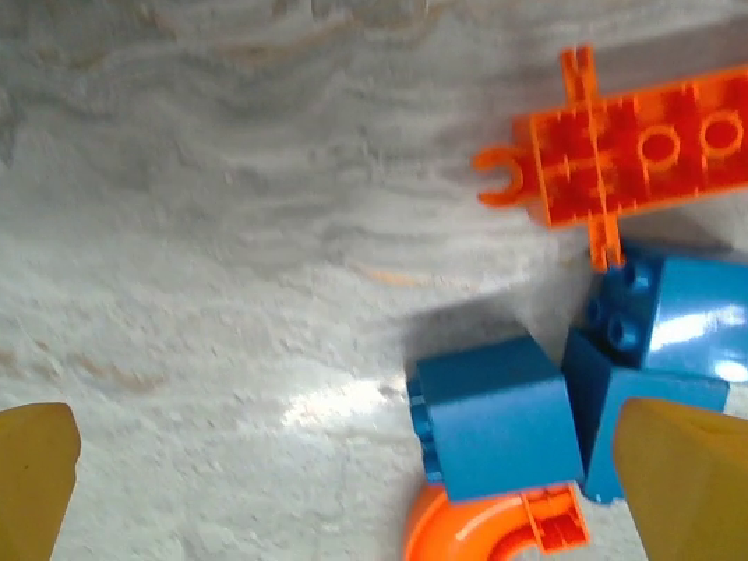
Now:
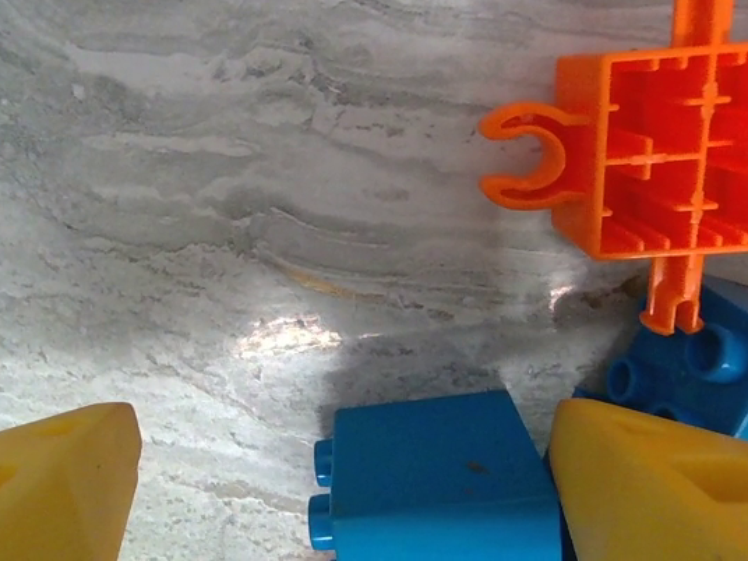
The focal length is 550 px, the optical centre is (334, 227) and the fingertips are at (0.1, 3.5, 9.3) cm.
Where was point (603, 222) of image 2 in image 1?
[549, 207]
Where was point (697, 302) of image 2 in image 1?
[618, 246]
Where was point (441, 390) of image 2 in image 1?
[478, 340]
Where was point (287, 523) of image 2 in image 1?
[387, 455]
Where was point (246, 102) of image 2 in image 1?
[329, 171]
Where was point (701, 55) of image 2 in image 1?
[582, 109]
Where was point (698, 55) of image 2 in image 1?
[580, 109]
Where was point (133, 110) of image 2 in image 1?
[261, 186]
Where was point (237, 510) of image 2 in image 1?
[351, 448]
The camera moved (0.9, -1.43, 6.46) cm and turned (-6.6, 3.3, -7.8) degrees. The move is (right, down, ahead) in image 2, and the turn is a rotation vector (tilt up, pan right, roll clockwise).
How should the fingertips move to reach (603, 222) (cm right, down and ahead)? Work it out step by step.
In image 1: (549, 207)
Lens distortion: small
With the camera's turn undone = (549, 207) rotated by (6.6, -3.3, 7.8) degrees = (520, 171)
Disparity in x = 520 − 603 = -83 px
Pixels from centre = 520 − 334 = 186 px
Depth = (focal length × move right − pixels from centre × move ahead) ÷ disparity = (550 × 0.9 − 186 × 6.46) ÷ (-83) = (495 − 1201.56) ÷ (-83) = -706.56 ÷ (-83) = 8.5 cm
Right of the camera = (x − centre x) × depth ÷ focal length = (603 − 334) × 8.5 ÷ 550 = 4.2 cm
Down from the camera = (y − centre y) × depth ÷ focal length = (222 − 227) × 8.5 ÷ 550 = -0.1 cm
Offset = (right, down, depth) − fingertips = (4.2, -0.1, 8.5) − (0.1, 3.5, 9.3) = (4.1, -3.6, -0.8) cm
If I closed now, would that point be between the fingertips? no
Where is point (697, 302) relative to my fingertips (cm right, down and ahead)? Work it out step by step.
In image 1: (618, 246)
Lens distortion: small
With the camera's turn undone = (618, 246) rotated by (6.6, -3.3, 7.8) degrees = (578, 218)
Disparity in x = 578 − 697 = -119 px
Pixels from centre = 578 − 334 = 244 px
Depth = (focal length × move right − pixels from centre × move ahead) ÷ disparity = (550 × 0.9 − 244 × 6.46) ÷ (-119) = (495 − 1576.24) ÷ (-119) = -1081.24 ÷ (-119) = 9.1 cm
Right of the camera = (x − centre x) × depth ÷ focal length = (697 − 334) × 9.1 ÷ 550 = 6.0 cm
Down from the camera = (y − centre y) × depth ÷ focal length = (302 − 227) × 9.1 ÷ 550 = 1.2 cm
Offset = (right, down, depth) − fingertips = (6.0, 1.2, 9.1) − (0.1, 3.5, 9.3) = (5.9, -2.3, -0.2) cm
If I closed now, would that point be between the fingertips? no
